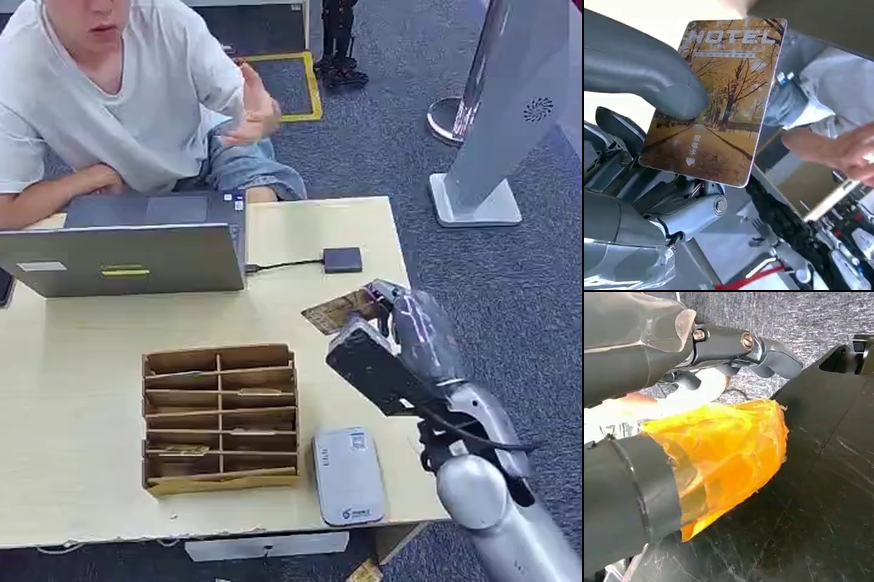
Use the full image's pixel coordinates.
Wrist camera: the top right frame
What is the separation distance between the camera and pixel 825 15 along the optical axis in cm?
31.8

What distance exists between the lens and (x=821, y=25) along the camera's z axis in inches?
12.35

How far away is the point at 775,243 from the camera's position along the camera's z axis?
1764mm

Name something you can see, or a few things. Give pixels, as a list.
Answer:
- card (719, 103)

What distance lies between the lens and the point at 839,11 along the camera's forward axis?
30.9 centimetres

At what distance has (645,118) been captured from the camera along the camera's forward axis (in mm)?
455

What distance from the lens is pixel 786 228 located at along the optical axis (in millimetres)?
1870

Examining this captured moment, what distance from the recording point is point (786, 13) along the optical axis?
0.359 meters

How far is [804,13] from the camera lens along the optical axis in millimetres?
338
